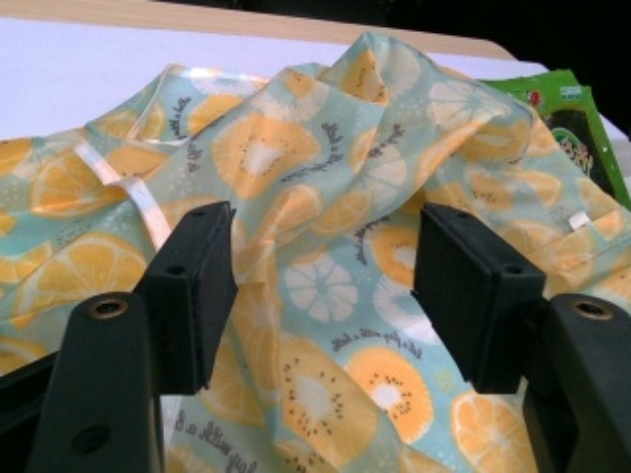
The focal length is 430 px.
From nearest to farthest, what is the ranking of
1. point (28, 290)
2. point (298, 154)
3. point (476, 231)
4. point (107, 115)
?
point (476, 231) → point (28, 290) → point (298, 154) → point (107, 115)

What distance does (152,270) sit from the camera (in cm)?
7.7

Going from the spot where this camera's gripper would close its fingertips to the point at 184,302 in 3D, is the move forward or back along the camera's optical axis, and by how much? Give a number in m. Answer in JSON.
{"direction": "back", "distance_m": 0.036}

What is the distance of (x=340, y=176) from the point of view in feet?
0.544

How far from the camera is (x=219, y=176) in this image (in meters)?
0.171

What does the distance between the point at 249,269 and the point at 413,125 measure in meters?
0.116

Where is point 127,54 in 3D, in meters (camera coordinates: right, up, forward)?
(-0.138, 0.133, 0.305)

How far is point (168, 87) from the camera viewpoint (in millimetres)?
255

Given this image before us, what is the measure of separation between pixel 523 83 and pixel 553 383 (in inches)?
12.31

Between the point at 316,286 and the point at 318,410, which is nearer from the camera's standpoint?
the point at 318,410

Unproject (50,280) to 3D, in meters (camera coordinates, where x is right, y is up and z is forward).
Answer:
(-0.089, -0.015, 0.139)

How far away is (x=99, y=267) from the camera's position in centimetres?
15.0

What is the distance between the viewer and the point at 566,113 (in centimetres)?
32.7

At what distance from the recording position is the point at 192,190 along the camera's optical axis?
16.9cm

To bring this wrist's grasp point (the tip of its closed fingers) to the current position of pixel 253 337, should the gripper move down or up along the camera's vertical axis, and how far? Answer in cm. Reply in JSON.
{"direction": "down", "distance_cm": 3.0}

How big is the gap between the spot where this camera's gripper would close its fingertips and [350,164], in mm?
69

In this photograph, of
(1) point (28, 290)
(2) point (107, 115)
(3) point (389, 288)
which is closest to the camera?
(1) point (28, 290)

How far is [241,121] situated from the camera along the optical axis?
0.615 ft

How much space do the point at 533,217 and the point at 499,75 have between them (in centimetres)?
33.3

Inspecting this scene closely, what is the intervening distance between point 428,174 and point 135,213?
123mm

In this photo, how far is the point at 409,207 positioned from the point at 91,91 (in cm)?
21.8

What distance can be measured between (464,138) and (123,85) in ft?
0.732

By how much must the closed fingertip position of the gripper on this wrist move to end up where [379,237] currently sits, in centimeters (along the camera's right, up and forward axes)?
(3.5, 0.1, 16.0)

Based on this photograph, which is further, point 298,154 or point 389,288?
point 389,288

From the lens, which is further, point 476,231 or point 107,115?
point 107,115

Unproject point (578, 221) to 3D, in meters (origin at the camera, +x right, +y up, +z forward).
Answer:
(0.148, 0.008, 0.246)

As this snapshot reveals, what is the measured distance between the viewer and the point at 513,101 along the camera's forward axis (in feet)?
0.740
